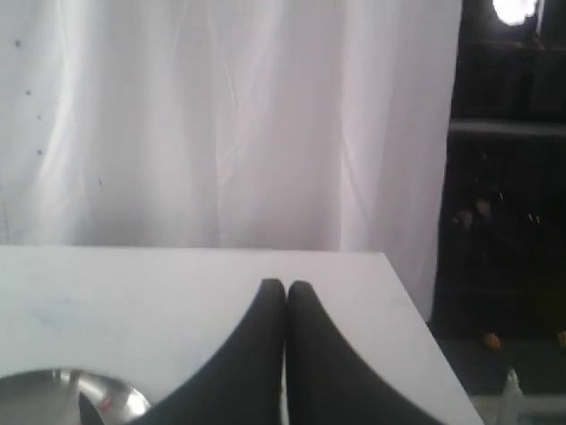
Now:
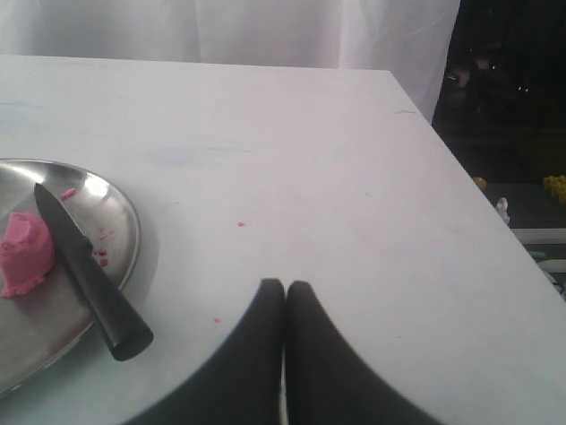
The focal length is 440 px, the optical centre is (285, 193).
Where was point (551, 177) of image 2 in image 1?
[565, 334]
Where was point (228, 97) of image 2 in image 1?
[245, 288]
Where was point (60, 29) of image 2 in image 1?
[106, 225]
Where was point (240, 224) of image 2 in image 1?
out of view
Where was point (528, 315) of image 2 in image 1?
out of view
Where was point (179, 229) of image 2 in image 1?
out of view
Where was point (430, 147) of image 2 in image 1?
[423, 344]
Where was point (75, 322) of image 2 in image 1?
out of view
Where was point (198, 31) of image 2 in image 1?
[221, 225]
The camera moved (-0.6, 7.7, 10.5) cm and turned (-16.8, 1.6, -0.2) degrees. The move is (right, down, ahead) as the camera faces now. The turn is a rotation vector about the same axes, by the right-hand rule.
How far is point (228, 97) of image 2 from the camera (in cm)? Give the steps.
Match in image 1: (245, 288)
Lens distortion: small
Corrected for the turn = (245, 288) rotated by (16.8, -1.6, 0.2) degrees = (233, 157)
Parallax in y = 157 − 97 = 60 px
Pixels from centre = 157 − 193 = -36 px
Depth = (focal length × move down − pixels from centre × move ahead) ÷ parallax = (440 × 7.7 − (-36) × 10.5) ÷ 60 = (3388 − (-378)) ÷ 60 = 3766 ÷ 60 = 62.8 cm
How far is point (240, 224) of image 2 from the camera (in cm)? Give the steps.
Match in image 1: out of view, so can't triangulate
Estimated depth ≈ 40.7 cm
